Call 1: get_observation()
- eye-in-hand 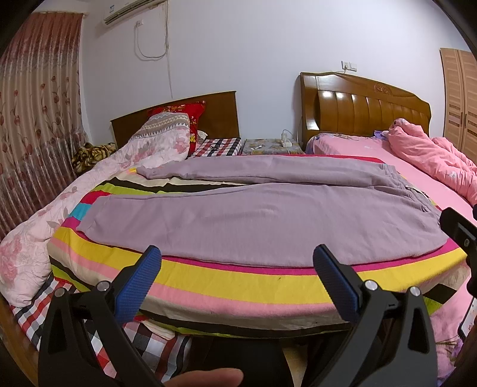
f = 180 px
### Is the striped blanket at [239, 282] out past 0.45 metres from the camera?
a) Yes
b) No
b) No

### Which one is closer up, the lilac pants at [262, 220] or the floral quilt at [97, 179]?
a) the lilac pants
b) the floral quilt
a) the lilac pants

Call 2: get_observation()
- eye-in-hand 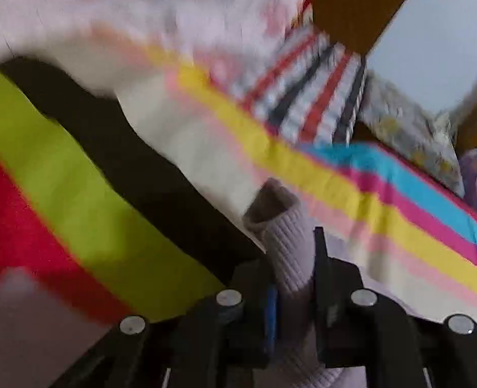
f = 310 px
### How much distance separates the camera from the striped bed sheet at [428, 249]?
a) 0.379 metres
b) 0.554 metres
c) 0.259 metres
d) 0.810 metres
c) 0.259 metres

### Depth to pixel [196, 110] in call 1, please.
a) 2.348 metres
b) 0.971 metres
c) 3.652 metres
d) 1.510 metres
d) 1.510 metres

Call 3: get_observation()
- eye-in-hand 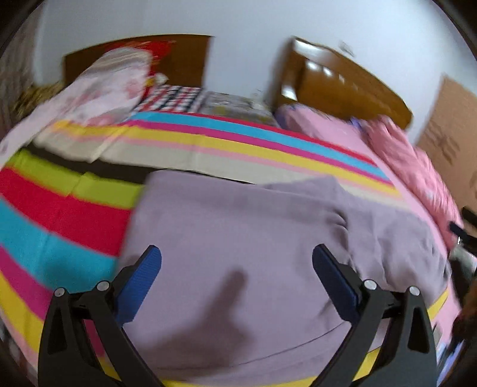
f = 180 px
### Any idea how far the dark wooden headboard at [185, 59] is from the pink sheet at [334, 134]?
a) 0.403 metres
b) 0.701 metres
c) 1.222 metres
c) 1.222 metres

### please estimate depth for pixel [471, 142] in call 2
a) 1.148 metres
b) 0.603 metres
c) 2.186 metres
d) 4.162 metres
a) 1.148 metres

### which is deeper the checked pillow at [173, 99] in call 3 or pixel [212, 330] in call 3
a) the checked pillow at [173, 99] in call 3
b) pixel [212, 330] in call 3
a) the checked pillow at [173, 99] in call 3

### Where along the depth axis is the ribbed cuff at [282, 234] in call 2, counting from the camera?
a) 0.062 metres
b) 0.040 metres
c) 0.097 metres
c) 0.097 metres

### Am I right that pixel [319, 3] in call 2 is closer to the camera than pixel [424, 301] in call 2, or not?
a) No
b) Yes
a) No

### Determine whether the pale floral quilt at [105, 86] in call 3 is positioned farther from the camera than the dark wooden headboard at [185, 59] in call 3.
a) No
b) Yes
a) No

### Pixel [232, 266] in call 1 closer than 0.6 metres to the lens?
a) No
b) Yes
b) Yes

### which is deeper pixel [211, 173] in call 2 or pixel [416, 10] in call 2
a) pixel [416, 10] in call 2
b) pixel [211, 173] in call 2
a) pixel [416, 10] in call 2

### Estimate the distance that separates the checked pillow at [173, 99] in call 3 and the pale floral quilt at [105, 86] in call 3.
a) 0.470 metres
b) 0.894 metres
a) 0.470 metres

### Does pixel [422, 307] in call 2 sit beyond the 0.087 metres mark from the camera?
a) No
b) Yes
b) Yes

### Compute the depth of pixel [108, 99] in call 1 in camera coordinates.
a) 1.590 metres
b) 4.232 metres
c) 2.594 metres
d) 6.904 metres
a) 1.590 metres

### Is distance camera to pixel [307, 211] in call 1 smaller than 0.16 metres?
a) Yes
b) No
b) No

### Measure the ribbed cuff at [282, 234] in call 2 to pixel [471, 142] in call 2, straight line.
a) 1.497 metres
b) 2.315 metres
a) 1.497 metres

